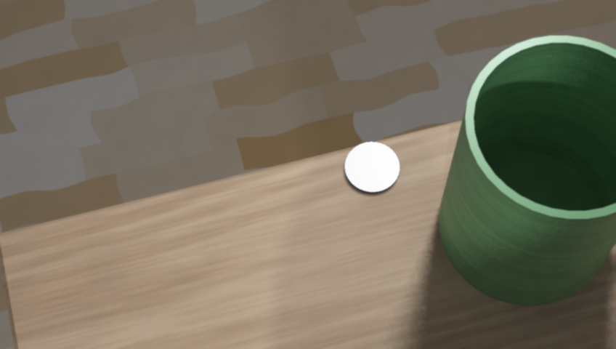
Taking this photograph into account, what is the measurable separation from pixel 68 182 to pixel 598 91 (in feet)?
3.648

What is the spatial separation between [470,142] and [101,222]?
0.580 ft

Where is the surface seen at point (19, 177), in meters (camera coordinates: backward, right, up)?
(-1.486, -0.367, -0.004)

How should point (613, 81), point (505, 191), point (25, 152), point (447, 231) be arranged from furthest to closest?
point (25, 152) > point (447, 231) > point (613, 81) > point (505, 191)

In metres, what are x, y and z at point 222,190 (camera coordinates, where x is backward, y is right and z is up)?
(-0.513, -0.037, -0.007)

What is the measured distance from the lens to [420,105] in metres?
1.528

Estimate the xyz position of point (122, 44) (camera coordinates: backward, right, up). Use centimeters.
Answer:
(-156.6, -24.9, 17.4)

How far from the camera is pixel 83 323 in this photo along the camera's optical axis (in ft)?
1.603

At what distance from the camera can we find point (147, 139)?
4.947ft

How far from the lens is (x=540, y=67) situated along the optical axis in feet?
1.473

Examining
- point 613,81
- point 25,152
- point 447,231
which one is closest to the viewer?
point 613,81

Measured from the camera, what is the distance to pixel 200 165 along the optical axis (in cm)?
149.3

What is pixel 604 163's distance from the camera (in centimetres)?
48.6

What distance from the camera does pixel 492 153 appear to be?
0.514 meters

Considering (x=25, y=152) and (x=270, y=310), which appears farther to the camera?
(x=25, y=152)

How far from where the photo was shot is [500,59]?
1.407 feet

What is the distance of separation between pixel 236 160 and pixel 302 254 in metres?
1.000

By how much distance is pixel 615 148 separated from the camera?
47.0 cm

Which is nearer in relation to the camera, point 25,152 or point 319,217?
point 319,217

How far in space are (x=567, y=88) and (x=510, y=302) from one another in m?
0.094

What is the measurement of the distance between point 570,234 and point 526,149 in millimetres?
104

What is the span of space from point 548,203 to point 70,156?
1073 millimetres
